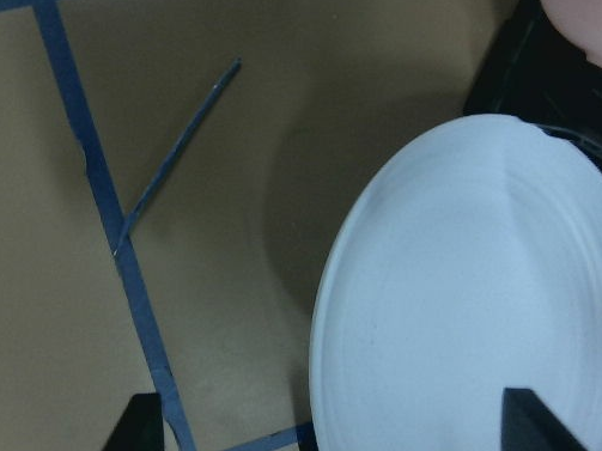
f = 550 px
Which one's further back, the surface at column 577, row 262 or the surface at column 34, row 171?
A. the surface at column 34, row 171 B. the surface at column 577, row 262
B. the surface at column 577, row 262
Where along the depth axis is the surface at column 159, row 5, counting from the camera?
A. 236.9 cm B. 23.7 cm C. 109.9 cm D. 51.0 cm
B. 23.7 cm
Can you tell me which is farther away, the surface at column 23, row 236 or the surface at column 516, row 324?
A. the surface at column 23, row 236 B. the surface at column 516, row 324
B. the surface at column 516, row 324
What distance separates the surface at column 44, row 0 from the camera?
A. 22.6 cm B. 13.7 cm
A. 22.6 cm
